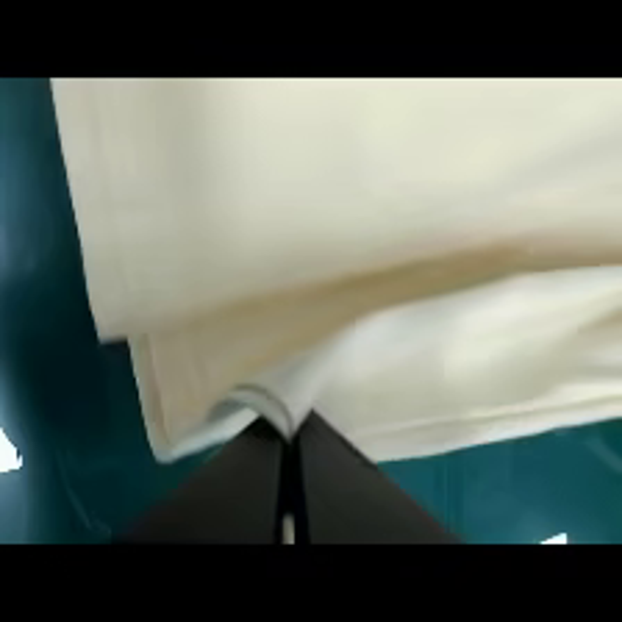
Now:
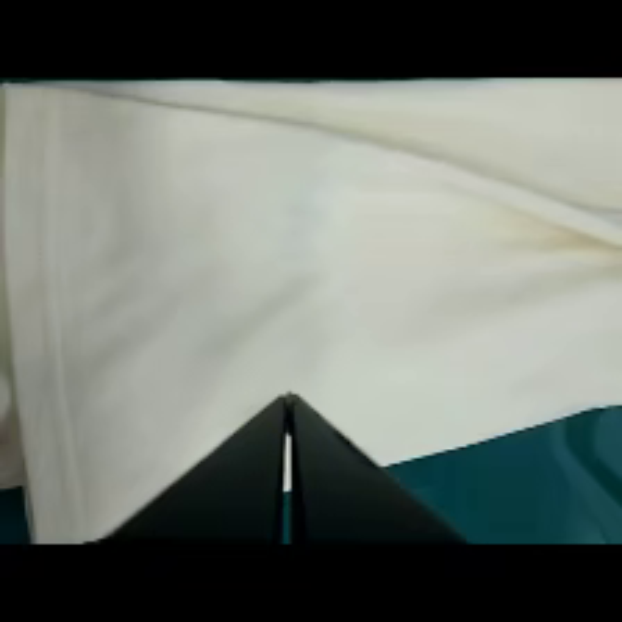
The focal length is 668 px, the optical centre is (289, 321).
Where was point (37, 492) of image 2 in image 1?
[97, 271]
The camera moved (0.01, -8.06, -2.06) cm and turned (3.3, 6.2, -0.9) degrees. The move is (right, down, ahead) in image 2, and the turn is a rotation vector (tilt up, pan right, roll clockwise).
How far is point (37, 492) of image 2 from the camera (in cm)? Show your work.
Same point in image 1: (97, 271)
Lens distortion: small
Corrected for the turn = (97, 271) rotated by (-3.3, -6.2, 0.9) degrees = (17, 305)
Parallax in y = 305 - 492 = -187 px
Pixels from centre = 305 - 321 = -16 px
Depth = (focal length * move down - pixels from centre * move ahead) / parallax = (668 * (-8.06) - (-16) * (-2.06)) / (-187) = (-5384.08 - 32.96) / (-187) = -5417.04 / (-187) = 29.0 cm
